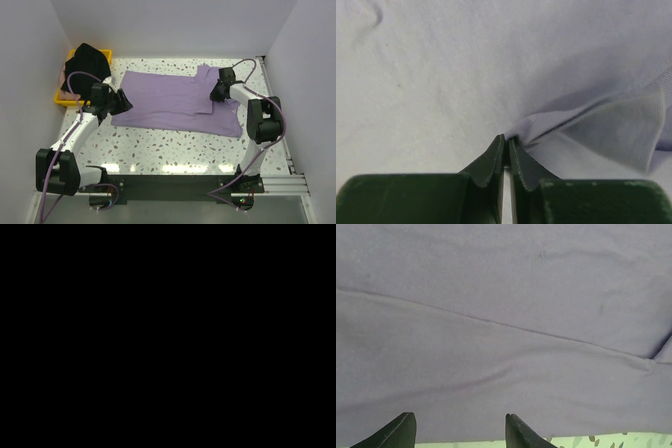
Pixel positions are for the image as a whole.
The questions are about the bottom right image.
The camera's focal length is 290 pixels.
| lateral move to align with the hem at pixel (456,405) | Left 0.9 cm. |
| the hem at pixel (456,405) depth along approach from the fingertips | 7.5 cm. |
